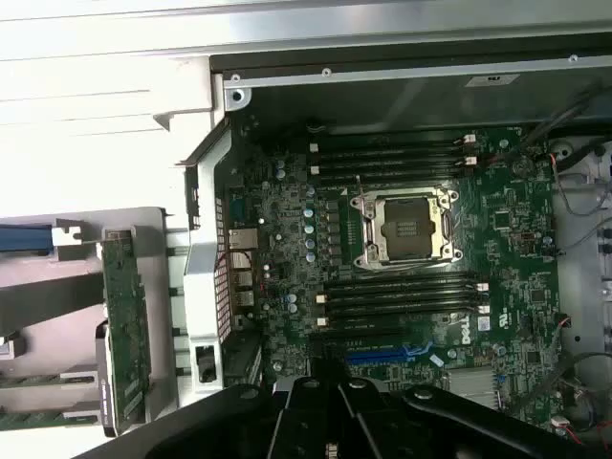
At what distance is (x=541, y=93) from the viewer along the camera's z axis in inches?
11.03

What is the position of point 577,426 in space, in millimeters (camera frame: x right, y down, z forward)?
(260, 185, 357)

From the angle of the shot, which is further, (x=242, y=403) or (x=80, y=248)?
(x=80, y=248)

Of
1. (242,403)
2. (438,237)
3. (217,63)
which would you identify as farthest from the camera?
(438,237)

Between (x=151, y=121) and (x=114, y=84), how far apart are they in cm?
5.3

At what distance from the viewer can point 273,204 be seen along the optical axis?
355mm

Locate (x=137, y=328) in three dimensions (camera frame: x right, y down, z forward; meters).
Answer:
(-0.147, 0.083, 0.329)

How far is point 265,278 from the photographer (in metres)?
0.353

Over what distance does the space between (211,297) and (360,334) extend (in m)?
0.189

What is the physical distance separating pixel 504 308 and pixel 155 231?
0.344m

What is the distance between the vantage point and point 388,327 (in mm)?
355

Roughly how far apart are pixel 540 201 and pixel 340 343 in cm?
23.5

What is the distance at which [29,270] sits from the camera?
0.359 metres

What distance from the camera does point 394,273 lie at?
0.355 meters

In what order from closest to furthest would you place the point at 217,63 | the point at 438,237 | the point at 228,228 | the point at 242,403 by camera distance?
the point at 242,403 → the point at 217,63 → the point at 228,228 → the point at 438,237

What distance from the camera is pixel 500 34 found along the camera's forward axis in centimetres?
36.3

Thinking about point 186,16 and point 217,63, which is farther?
point 186,16

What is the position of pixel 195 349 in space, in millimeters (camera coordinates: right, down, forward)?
(-60, 63, 204)

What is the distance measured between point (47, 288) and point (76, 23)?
0.269 metres

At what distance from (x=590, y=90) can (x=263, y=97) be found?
24.0 cm

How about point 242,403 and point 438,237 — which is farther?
point 438,237

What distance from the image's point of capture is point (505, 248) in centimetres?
35.7

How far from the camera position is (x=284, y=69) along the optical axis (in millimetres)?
206
